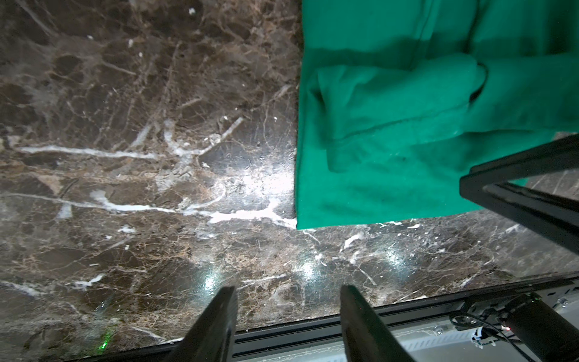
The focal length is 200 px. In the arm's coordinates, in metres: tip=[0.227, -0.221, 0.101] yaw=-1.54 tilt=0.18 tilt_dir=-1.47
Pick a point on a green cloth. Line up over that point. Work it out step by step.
Green cloth: at (437, 86)
Going straight down, the gripper lands at: (268, 194)
Offset right in the picture ≈ 0.104 m
Offset up in the picture ≈ 0.082 m
Picture right, in the arm's axes = (cos(yaw), sin(yaw)) = (cos(-1.54), sin(-1.54)) = (0.031, -1.000)
Picture up, in the arm's axes = (-sin(yaw), cos(yaw)) = (1.000, 0.031)
Move = offset right × picture right + offset up × picture up = 0.104 × (0.031, -1.000) + 0.082 × (1.000, 0.031) = (0.085, -0.101) m
New position = tip + move = (0.227, -0.221) + (0.085, -0.101) = (0.312, -0.322) m
Length of the move = √(0.085² + (-0.101)²) = 0.132 m
Already lined up (within 0.02 m)? 0.132 ≥ 0.02, so no
